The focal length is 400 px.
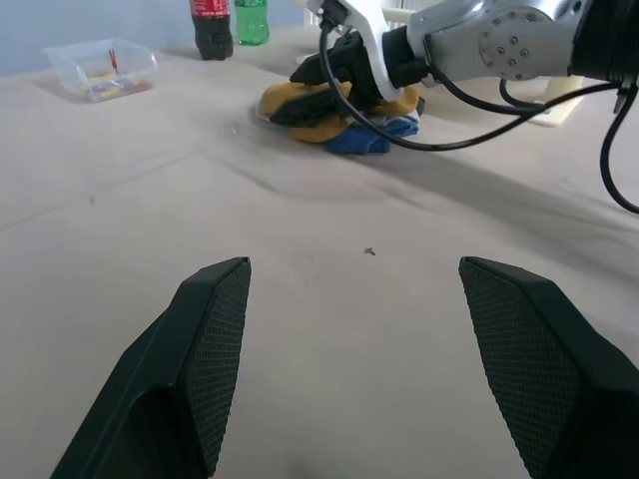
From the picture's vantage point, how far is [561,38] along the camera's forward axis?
25.4 centimetres

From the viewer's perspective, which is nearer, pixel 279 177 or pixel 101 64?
pixel 279 177

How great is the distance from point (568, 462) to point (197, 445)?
5.9 cm

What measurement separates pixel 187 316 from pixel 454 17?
1.005 ft

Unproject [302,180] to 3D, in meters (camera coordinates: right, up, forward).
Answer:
(-0.016, 0.050, 0.322)

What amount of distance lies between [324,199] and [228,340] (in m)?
0.22

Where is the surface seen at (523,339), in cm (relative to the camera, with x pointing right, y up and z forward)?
(3.8, -1.9, 7.3)

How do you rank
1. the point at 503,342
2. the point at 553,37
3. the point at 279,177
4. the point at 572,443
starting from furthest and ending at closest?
the point at 279,177 > the point at 553,37 > the point at 503,342 > the point at 572,443

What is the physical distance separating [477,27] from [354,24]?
0.296 feet

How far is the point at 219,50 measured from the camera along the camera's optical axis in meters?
0.64

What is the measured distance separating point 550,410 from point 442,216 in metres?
0.23

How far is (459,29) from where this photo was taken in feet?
0.93

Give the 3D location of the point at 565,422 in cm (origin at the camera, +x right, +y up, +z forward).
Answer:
(3.8, -2.9, 6.1)

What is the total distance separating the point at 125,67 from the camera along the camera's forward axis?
548mm

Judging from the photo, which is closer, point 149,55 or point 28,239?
point 28,239

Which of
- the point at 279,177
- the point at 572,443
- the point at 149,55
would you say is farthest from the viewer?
the point at 149,55

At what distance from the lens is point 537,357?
0.223 ft

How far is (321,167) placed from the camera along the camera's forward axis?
0.34m

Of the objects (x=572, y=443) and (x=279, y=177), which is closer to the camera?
(x=572, y=443)

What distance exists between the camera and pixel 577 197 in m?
0.31

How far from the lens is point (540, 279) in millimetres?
78

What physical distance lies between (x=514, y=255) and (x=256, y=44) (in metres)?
0.67

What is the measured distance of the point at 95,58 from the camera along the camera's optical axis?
528 millimetres
